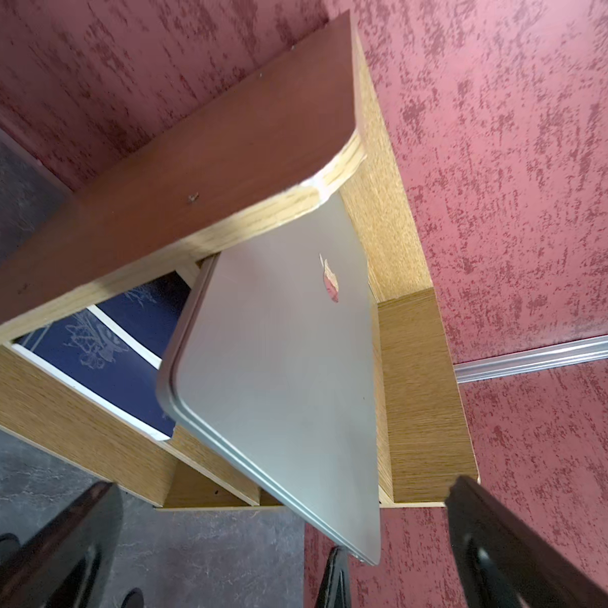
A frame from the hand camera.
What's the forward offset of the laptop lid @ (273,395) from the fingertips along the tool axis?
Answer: 2.2 in
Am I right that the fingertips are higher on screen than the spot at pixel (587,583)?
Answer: yes
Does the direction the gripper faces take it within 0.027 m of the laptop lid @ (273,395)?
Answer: yes
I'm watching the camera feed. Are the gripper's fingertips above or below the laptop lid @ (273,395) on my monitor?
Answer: below
